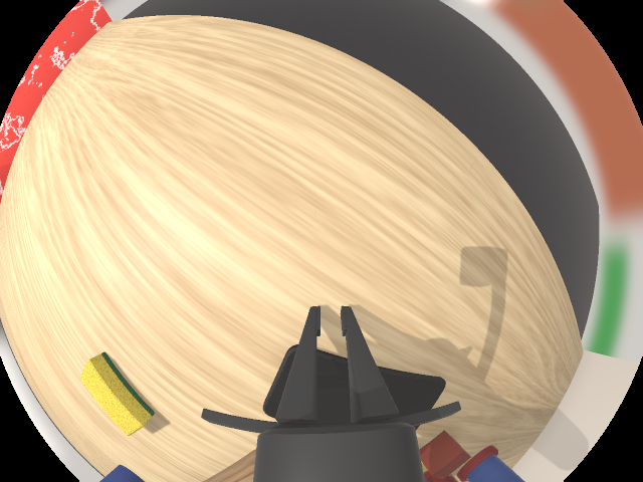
the block at pixel (438, 446) vert. offset from the gripper axis, wrist cam	Down 161mm
point (541, 284) separation from fingertips	311mm
claw alignment to the phone	Right 5mm, then down 54mm
the block at pixel (438, 446) side relative to gripper (left/right)	Right
point (139, 213) approach depth from fingertips	31mm
fingertip-to-point (343, 251) distance	43mm
point (139, 213) left or right of hand	Left
the phone z-depth	137mm
